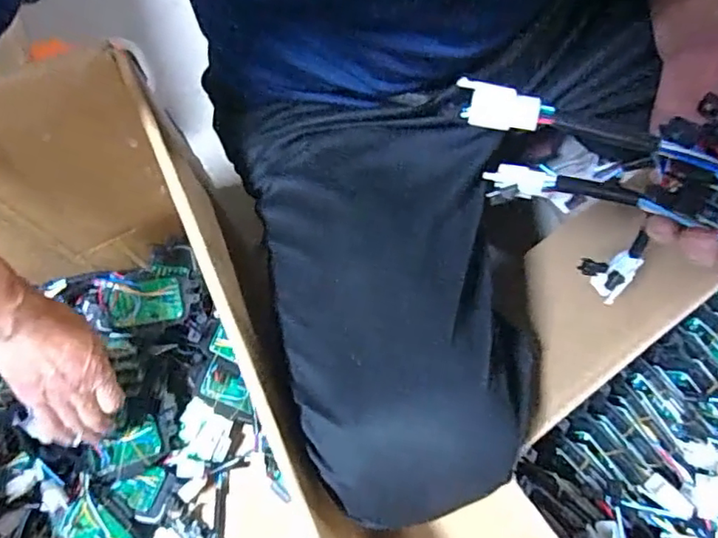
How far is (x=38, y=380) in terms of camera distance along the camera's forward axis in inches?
21.27

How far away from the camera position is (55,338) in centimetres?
52.8

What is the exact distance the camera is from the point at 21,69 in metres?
0.426

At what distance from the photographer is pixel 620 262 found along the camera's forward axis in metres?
0.355

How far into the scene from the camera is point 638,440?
0.469 meters

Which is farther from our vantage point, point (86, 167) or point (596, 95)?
point (86, 167)

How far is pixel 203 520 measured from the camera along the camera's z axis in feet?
2.304

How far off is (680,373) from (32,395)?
57.3 centimetres

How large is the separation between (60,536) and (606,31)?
0.706m

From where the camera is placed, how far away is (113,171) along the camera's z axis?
560 mm

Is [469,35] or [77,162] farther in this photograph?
[77,162]

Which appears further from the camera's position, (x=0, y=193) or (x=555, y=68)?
(x=0, y=193)

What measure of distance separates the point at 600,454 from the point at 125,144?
484 millimetres

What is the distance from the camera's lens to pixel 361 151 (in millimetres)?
442

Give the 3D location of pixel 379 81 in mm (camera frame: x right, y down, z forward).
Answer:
(15, -140, 439)

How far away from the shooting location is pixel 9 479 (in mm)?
664

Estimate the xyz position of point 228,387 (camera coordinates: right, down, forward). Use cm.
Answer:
(-15.6, 14.2, 70.3)

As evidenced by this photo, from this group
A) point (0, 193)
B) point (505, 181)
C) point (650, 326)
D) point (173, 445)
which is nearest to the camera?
point (505, 181)

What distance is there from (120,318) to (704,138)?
609 mm

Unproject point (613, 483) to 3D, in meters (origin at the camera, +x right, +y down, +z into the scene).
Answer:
(0.194, 0.164, 0.448)

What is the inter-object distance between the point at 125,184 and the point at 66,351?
0.169 metres

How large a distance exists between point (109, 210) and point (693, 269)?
1.745ft

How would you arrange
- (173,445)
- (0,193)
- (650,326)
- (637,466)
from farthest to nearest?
(173,445), (0,193), (637,466), (650,326)
